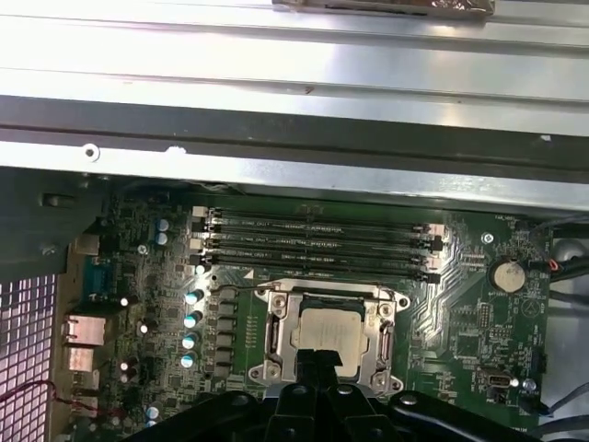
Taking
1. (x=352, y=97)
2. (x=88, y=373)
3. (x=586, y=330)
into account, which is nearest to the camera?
(x=352, y=97)

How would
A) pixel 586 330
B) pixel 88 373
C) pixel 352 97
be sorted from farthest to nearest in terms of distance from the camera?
pixel 586 330 > pixel 88 373 > pixel 352 97

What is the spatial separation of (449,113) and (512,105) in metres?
0.02

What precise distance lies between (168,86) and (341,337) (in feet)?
0.62

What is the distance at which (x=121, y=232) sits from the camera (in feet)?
0.82

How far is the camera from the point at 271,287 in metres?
0.24

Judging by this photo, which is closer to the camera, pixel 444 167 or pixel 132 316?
pixel 444 167

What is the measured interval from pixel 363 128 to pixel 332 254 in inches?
6.14

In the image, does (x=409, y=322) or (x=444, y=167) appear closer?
(x=444, y=167)

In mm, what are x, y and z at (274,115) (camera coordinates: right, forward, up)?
(-5, 94, 29)

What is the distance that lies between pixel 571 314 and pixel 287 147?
0.27 meters

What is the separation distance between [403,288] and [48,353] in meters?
0.22

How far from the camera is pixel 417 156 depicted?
9.4cm

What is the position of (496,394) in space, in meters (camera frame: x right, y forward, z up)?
(0.136, 0.241, -0.112)

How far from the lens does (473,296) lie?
24.3 centimetres

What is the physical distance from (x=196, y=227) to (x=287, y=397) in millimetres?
143

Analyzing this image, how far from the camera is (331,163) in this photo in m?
0.10

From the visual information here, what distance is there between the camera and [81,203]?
0.614 ft

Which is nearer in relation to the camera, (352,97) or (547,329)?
(352,97)

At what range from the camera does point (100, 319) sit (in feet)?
0.72

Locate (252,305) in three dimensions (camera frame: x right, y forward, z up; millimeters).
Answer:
(-27, 246, -53)

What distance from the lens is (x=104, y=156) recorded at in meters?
0.10

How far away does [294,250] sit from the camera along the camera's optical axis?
0.802 ft
